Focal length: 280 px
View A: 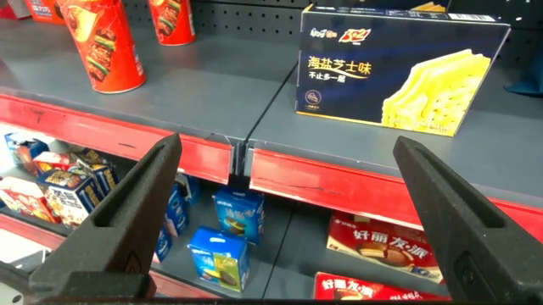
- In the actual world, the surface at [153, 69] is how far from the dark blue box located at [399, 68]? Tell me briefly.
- Straight line: 0.342 m.
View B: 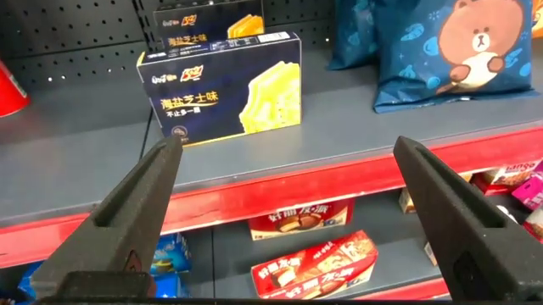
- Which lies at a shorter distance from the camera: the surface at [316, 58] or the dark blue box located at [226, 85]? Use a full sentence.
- The dark blue box located at [226, 85] is the nearer one.
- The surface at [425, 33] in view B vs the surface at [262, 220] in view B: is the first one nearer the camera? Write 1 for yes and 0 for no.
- 1
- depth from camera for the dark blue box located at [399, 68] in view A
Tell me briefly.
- Depth: 0.259 m.
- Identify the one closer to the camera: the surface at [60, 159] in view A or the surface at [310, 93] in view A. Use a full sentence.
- The surface at [310, 93] in view A is closer to the camera.
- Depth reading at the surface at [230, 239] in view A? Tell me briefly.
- Roughly 0.520 m.
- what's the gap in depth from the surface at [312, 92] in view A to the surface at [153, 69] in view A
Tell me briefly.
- Looks like 0.122 m.
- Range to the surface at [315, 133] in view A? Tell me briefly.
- 0.289 m or so.
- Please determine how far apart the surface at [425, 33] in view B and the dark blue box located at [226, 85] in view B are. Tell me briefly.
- About 0.241 m, straight-line.
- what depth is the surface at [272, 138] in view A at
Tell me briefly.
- I'd estimate 0.285 m.
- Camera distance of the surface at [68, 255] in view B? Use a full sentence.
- The surface at [68, 255] in view B sits about 0.065 m away.
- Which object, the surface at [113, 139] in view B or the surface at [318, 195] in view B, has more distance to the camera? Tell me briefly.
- The surface at [113, 139] in view B is further.
